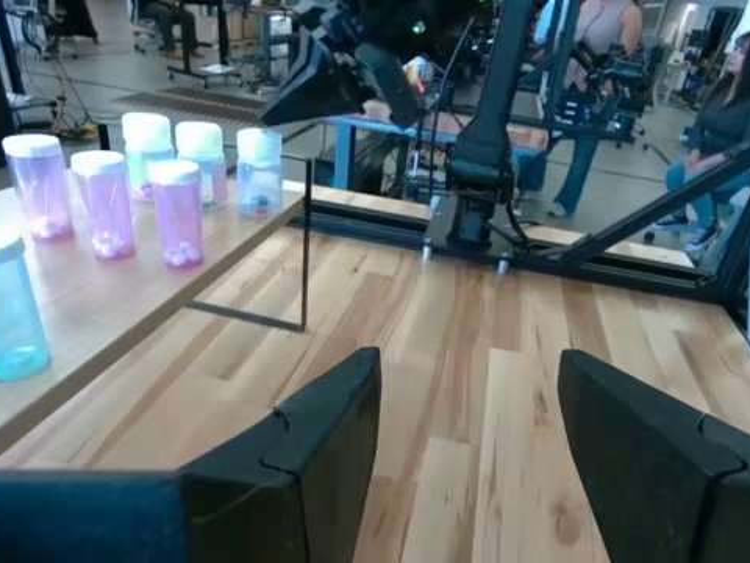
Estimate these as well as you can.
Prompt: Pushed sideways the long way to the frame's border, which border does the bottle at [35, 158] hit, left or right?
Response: right

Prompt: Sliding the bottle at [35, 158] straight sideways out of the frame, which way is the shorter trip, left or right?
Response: left

